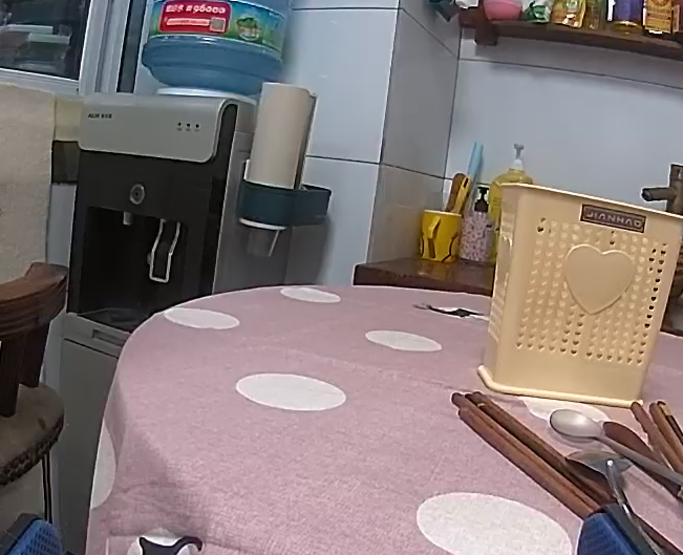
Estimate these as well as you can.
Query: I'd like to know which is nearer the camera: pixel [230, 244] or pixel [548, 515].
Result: pixel [548, 515]
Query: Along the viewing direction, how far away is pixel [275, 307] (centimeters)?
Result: 65.7 centimetres
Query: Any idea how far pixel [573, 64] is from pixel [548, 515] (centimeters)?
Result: 131.9 centimetres
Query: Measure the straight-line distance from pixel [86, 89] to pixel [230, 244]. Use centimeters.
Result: 45.2 centimetres
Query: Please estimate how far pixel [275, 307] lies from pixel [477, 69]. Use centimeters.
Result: 104.0 centimetres
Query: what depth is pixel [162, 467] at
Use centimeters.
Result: 28.6 centimetres
